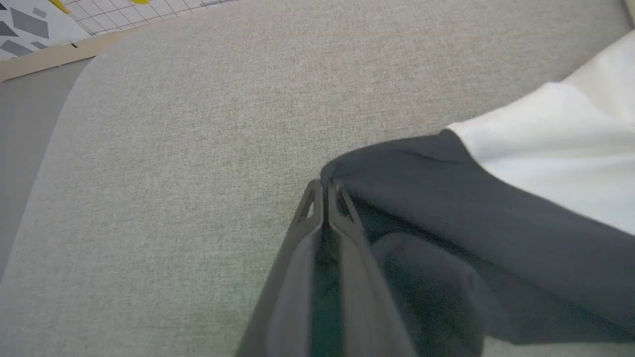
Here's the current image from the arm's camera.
camera to the garment at x=495, y=212 distance pls
[A] 11.9cm
[B] 3.4cm
[C] 6.4cm
A

what depth is the spot at x=513, y=237 at
[A] 11.3cm
[B] 5.8cm
A

What's the depth to the spot at x=229, y=89?
[A] 19.8cm
[B] 2.1cm
[C] 4.5cm
[D] 9.4cm
A

Identify the one closer to the camera: the spot at x=218, y=144 or the spot at x=379, y=134.
[A] the spot at x=218, y=144
[B] the spot at x=379, y=134
B

Find the distance between the spot at x=583, y=221 and the camera.
[A] 5.9cm
[B] 11.1cm
[C] 3.1cm
[D] 1.6cm
B

Camera-to-spot at x=424, y=50 range?
[A] 37.3cm
[B] 17.2cm
[C] 3.7cm
[D] 7.9cm
B

Estimate how far from the lens the spot at x=408, y=111 is.
[A] 15.5cm
[B] 7.3cm
[C] 3.4cm
[D] 1.6cm
A

Determine the distance from the spot at x=379, y=134 to the spot at x=408, y=111. Use cm.
2.4cm

